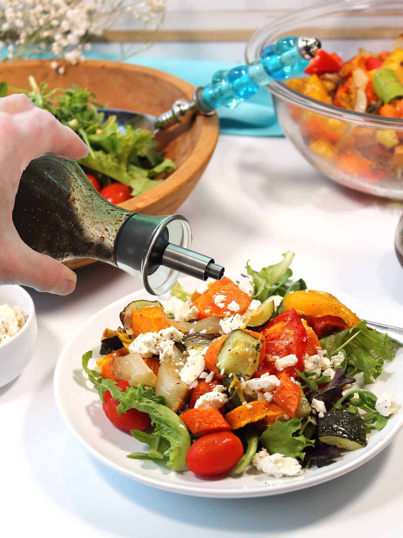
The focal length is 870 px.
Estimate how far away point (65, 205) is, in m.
0.56
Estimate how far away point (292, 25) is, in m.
1.00
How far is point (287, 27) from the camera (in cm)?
99.3
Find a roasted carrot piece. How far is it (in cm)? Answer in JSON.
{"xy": [254, 414], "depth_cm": 56.1}
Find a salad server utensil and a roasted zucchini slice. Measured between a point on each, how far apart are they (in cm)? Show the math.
Salad server utensil: at (230, 84), depth ≈ 86.0 cm
Roasted zucchini slice: at (342, 430), depth ≈ 54.4 cm
Gap in the image plane ≈ 28.8 cm
Depth gap = 86.0 - 54.4 = 31.6 cm
Straight-line distance = sqrt(gap in the image plane^2 + depth gap^2) = sqrt(28.8^2 + 31.6^2) = 42.8 cm
